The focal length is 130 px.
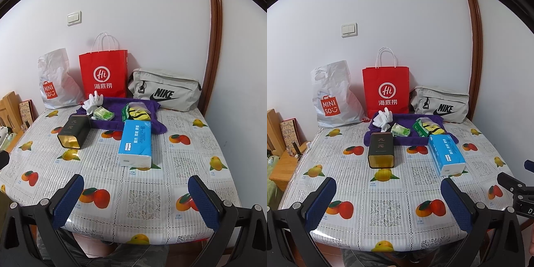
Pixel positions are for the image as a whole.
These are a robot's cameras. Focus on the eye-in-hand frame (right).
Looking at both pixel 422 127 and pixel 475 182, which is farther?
pixel 422 127

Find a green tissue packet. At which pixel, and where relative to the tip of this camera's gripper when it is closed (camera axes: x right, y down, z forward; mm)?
[400,130], offset (13, -55, 385)

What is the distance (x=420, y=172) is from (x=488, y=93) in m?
0.698

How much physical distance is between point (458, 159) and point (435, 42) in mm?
667

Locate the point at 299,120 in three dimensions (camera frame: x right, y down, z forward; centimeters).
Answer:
(-71.4, -10.5, 68.3)

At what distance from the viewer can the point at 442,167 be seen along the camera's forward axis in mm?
352

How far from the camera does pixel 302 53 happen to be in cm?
46.4

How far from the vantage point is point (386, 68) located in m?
0.539

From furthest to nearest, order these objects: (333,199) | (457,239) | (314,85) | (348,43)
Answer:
(348,43) → (314,85) → (333,199) → (457,239)

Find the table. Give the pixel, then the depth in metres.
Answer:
(354, 197), 0.296 metres

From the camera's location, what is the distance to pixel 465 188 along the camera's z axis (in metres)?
0.332

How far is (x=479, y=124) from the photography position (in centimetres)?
78.6

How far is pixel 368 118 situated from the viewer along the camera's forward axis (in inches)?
26.57

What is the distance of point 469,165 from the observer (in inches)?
16.38

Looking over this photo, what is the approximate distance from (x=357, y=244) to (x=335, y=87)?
56.6cm

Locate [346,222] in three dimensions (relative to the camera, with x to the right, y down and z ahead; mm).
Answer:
(-129, 217, 232)

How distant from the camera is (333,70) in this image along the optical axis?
0.420 meters

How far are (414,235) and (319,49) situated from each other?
91.8 centimetres

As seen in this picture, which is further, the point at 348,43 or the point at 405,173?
the point at 348,43
